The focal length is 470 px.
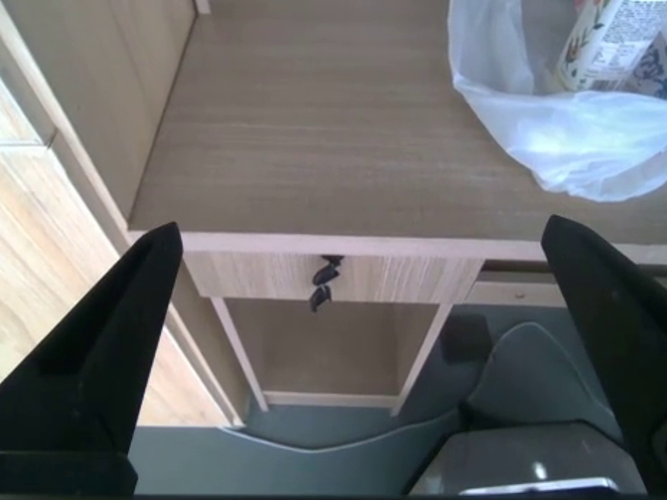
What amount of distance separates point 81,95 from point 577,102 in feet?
1.177

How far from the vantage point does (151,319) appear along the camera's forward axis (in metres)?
0.111

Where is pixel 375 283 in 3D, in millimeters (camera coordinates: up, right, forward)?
(-36, 44, 489)

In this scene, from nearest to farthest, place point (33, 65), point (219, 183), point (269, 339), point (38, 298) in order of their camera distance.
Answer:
point (33, 65)
point (219, 183)
point (38, 298)
point (269, 339)

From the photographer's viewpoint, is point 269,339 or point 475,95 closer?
point 475,95

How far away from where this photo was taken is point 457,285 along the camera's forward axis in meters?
0.494

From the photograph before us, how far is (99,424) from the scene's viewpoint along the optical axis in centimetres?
8.5

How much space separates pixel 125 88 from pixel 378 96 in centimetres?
24.5

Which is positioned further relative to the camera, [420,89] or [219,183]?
[420,89]

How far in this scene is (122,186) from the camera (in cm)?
38.4

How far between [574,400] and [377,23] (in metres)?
0.875

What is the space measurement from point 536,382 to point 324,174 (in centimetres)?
83.8

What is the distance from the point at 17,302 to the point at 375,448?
734 mm

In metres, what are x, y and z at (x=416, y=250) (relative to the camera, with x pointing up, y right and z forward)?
(-0.002, 0.071, 0.406)

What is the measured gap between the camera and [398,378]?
2.874 feet

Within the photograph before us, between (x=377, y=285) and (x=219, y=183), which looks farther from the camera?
(x=377, y=285)

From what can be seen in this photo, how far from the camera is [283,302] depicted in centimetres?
101.2

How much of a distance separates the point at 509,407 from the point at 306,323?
462 millimetres

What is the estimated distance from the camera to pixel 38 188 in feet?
1.080

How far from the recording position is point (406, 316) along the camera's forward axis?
0.823m

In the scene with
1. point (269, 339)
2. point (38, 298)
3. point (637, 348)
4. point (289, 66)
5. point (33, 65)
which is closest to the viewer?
point (637, 348)

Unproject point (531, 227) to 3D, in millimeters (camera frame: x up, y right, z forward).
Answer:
(18, 167, 407)

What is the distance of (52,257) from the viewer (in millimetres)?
404
